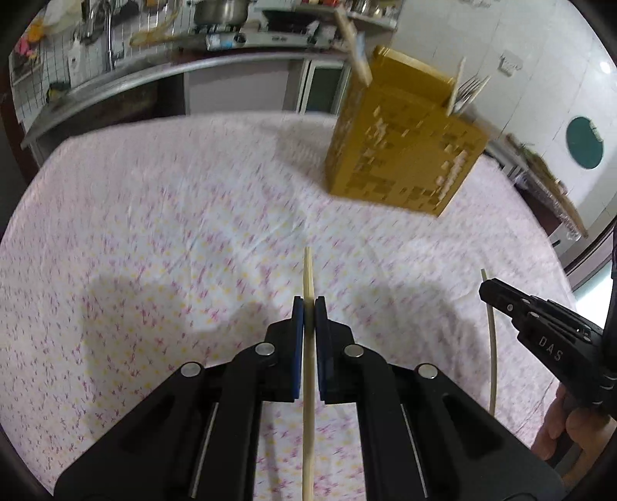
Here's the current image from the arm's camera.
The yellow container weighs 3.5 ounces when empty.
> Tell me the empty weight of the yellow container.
The yellow container weighs 3.5 ounces when empty.
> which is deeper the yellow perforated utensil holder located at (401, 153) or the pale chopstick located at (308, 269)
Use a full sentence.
Of the two, the yellow perforated utensil holder located at (401, 153) and the pale chopstick located at (308, 269), the farther is the yellow perforated utensil holder.
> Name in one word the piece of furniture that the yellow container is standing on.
Table
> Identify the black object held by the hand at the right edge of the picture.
It is a second black gripper.
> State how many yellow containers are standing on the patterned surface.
There is one yellow container.
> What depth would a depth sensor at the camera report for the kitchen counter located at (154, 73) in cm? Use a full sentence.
The kitchen counter located at (154, 73) is at a depth of 47.7 cm.
